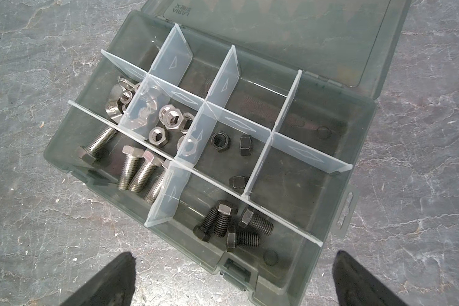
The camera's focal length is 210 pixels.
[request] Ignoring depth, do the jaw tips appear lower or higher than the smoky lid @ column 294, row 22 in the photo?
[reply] lower
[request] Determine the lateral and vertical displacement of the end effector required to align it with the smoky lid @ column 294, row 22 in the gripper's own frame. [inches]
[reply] 3.3 in right; 4.2 in up
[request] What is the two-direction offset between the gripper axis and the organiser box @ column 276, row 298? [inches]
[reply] 1.6 in right; 4.5 in down
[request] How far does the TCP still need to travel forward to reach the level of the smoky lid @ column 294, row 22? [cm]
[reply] around 25.1 cm
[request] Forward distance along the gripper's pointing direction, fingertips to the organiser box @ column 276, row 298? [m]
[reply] around 0.050 m
